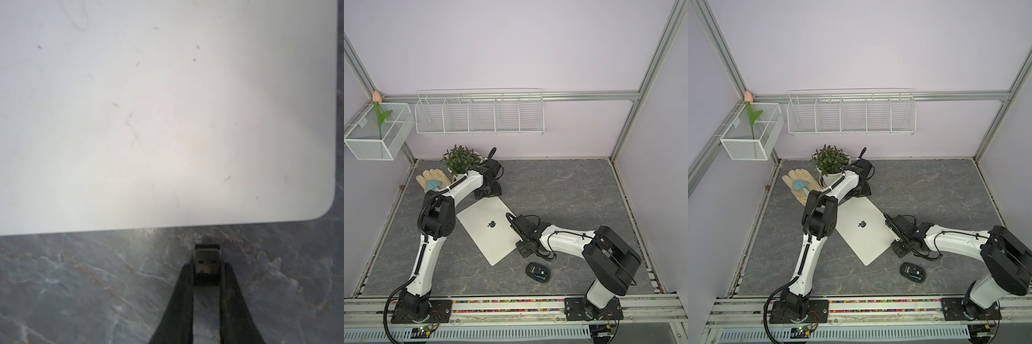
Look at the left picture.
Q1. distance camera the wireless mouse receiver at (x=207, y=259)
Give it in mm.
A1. 91 mm

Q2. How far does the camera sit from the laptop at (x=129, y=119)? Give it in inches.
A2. 3.5 in

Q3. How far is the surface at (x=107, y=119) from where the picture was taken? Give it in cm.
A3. 8.9 cm

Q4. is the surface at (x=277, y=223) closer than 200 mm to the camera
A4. Yes

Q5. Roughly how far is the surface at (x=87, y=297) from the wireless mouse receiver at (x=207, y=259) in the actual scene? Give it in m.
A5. 0.065 m

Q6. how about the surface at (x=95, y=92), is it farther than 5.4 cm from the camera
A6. Yes

